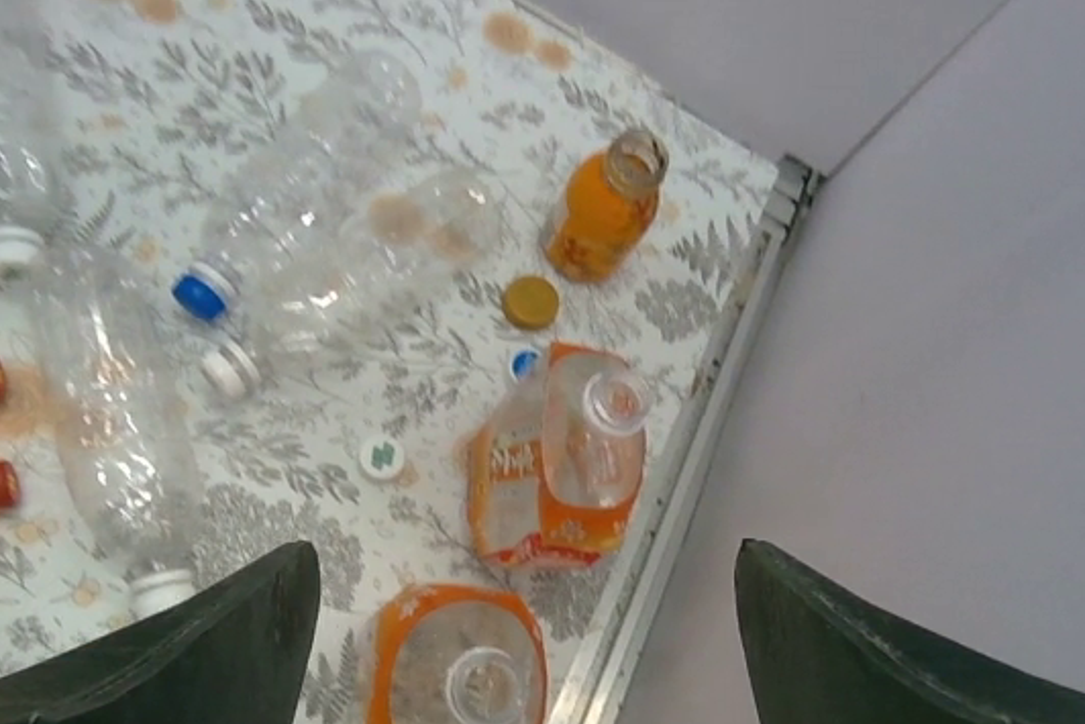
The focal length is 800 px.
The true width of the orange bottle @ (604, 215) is 6 centimeters.
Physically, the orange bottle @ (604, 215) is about 12 centimeters in length.
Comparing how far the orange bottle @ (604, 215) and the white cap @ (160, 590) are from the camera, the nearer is the white cap.
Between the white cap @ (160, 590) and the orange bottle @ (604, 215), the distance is 34 centimeters.
